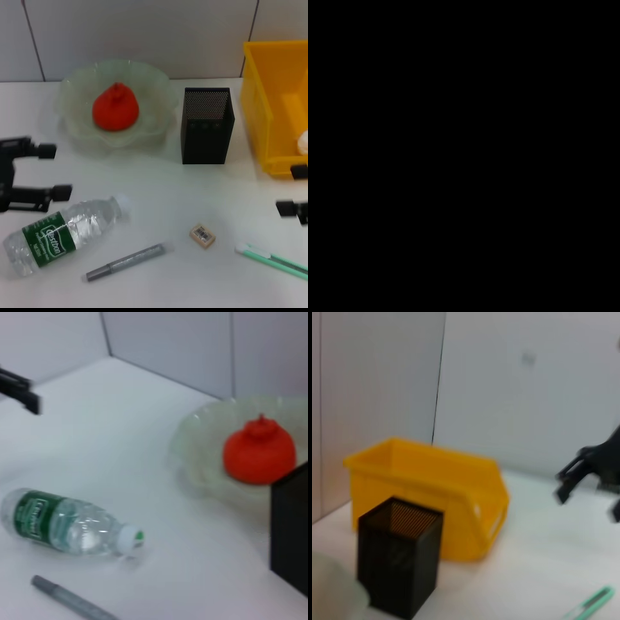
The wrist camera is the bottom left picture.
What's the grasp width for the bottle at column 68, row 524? Probably around 6.1 cm.
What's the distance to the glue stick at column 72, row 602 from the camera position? That's 38.7 cm.
